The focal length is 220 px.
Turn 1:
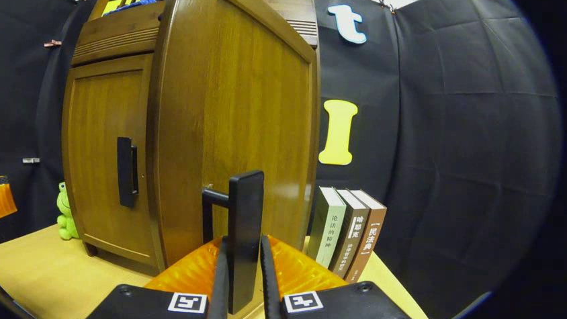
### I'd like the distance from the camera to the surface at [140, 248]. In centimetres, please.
36.8cm.

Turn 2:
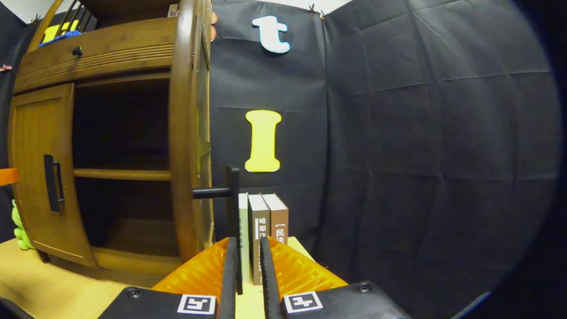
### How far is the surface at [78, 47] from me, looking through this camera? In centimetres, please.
24.2cm.

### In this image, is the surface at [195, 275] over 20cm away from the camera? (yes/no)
No.

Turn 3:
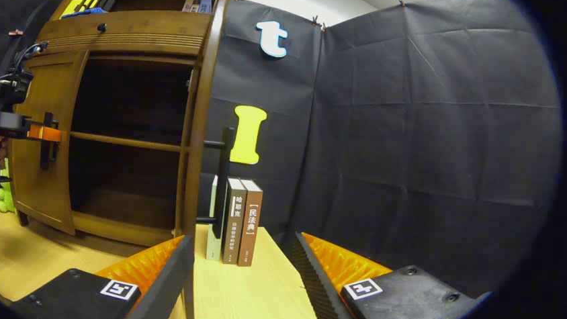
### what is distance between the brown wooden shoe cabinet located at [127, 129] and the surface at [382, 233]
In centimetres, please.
112.6cm.

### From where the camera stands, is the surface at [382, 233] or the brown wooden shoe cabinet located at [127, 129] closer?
The brown wooden shoe cabinet located at [127, 129].

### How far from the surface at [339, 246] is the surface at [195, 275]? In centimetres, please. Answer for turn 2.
111.8cm.

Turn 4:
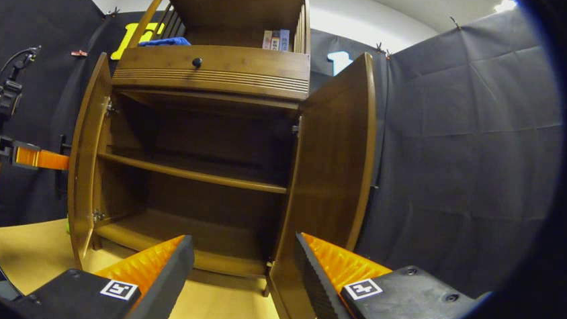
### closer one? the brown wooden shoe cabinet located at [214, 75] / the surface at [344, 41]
The brown wooden shoe cabinet located at [214, 75].

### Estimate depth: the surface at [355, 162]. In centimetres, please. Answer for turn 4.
24.7cm.

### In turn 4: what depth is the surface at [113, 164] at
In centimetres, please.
51.5cm.

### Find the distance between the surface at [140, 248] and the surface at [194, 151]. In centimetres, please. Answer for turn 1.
42.7cm.

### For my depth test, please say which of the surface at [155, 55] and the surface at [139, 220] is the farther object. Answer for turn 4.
The surface at [139, 220].

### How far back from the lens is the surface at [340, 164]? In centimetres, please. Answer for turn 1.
100.3cm.

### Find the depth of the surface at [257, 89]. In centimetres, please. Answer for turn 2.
96.2cm.

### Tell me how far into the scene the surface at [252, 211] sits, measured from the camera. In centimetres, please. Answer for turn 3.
56.6cm.

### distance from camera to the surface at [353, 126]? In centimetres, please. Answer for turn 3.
97.4cm.

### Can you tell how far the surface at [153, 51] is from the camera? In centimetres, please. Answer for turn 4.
46.2cm.

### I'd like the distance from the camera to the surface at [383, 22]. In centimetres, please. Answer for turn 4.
136.0cm.

